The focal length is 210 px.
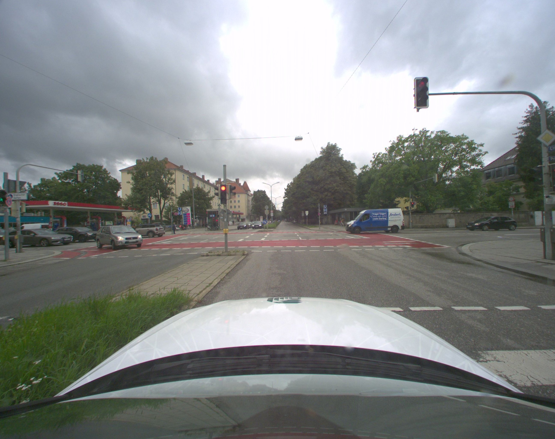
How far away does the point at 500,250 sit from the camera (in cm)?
869

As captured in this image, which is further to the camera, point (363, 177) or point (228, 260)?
point (363, 177)

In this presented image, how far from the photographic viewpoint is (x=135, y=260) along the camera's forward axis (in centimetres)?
912

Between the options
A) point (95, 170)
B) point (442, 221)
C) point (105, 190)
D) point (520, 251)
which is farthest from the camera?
point (105, 190)

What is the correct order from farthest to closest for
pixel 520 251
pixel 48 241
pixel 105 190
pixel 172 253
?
1. pixel 105 190
2. pixel 48 241
3. pixel 172 253
4. pixel 520 251

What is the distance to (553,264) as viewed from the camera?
6.09 metres

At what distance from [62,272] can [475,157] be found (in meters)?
36.9

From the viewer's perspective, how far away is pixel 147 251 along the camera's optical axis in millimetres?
11827

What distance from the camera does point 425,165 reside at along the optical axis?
2566 centimetres

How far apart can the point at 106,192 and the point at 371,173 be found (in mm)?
69162

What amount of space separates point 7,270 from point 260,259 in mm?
9481

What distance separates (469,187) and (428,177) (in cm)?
441

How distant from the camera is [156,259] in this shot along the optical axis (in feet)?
29.6

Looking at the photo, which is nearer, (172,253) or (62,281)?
(62,281)

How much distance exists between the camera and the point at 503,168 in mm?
37333

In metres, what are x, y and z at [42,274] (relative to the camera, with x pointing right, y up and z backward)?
(-8.13, -1.87, -7.07)

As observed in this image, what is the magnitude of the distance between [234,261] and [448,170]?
108 ft

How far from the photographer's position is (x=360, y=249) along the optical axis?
33.9 feet

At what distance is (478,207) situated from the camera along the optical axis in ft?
89.5

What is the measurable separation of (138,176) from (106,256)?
32676 mm

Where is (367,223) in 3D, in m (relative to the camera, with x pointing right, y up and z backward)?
(8.59, -0.54, -20.82)

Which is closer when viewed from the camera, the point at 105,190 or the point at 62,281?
the point at 62,281

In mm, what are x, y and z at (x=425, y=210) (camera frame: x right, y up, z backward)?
(18714, 1010, -26912)
